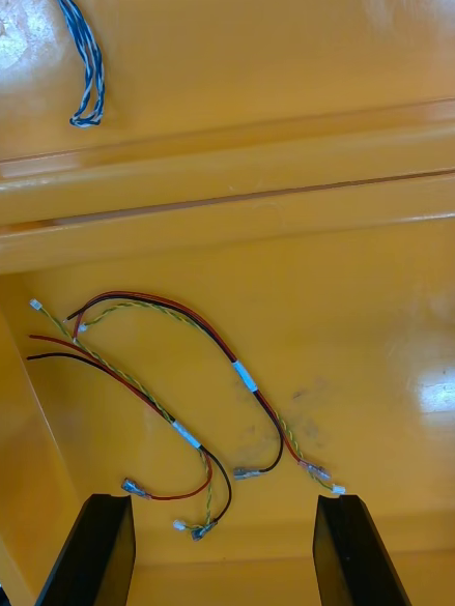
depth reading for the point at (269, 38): 6.8in
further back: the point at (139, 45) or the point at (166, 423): the point at (166, 423)
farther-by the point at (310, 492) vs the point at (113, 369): 1.5in
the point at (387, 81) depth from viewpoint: 7.0in
